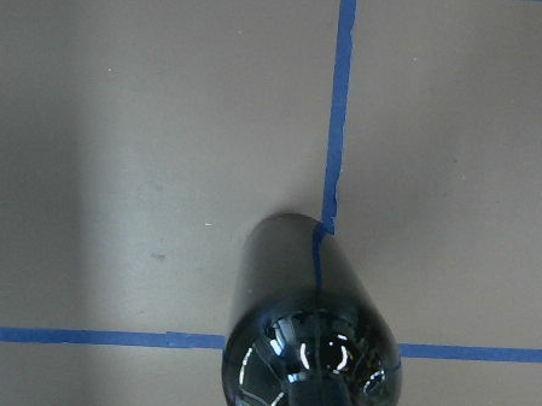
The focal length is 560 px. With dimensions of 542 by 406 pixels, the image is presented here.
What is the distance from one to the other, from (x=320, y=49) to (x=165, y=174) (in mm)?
124

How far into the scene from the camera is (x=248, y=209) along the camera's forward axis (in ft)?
1.191

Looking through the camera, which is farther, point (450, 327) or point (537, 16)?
point (450, 327)

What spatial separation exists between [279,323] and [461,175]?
0.700 ft

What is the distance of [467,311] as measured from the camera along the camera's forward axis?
38.0 centimetres

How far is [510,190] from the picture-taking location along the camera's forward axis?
365 mm

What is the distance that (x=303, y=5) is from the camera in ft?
1.117

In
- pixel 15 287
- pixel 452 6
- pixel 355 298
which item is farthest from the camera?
pixel 15 287

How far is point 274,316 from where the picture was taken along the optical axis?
7.92 inches

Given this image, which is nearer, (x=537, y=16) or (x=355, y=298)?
(x=355, y=298)

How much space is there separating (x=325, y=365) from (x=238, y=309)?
0.178ft

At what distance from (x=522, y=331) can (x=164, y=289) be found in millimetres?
245

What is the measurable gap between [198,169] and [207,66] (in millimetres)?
64

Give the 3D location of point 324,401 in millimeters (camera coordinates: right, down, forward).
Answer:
(14, 51, 143)

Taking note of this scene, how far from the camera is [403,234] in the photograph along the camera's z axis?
1.210 feet

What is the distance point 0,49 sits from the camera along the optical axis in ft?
1.119

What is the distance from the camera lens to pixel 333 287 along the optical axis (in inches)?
8.73

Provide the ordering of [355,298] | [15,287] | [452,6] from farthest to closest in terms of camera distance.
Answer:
[15,287]
[452,6]
[355,298]

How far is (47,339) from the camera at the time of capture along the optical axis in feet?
1.234

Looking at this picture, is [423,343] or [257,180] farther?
[423,343]

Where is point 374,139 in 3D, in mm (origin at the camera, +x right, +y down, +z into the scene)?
(66, -41, 357)

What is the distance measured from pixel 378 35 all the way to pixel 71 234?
0.231 m

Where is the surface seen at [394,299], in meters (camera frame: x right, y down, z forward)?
(0.083, 0.065, 0.377)
